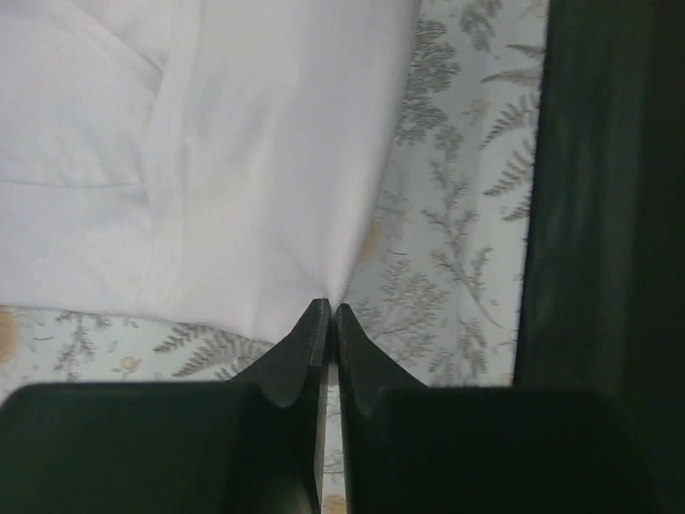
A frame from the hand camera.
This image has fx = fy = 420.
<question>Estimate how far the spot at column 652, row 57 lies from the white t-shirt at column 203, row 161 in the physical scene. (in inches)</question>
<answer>About 11.3 inches</answer>
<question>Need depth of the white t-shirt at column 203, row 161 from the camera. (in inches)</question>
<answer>About 10.0 inches</answer>
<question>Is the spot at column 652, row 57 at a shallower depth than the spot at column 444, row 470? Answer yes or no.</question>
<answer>No</answer>
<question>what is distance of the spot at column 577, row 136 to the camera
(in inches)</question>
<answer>About 10.3 inches</answer>
